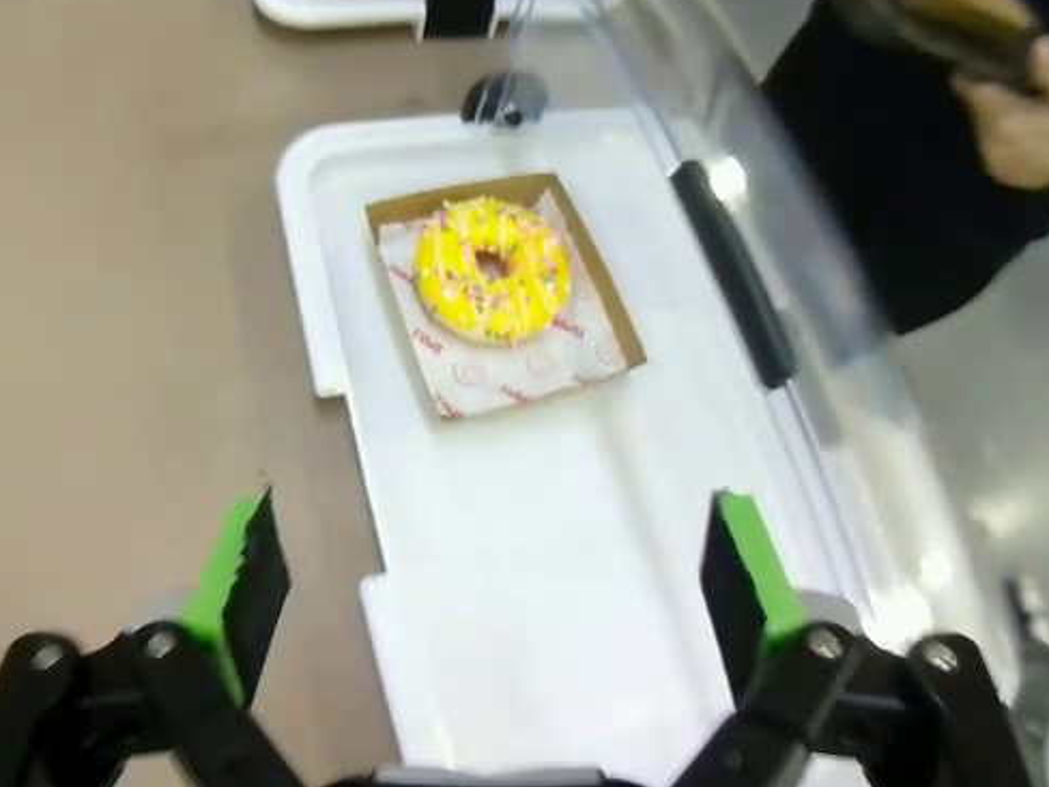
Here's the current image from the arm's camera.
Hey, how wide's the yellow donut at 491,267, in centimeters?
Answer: 9 centimeters
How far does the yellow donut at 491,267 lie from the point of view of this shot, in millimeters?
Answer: 467 millimeters
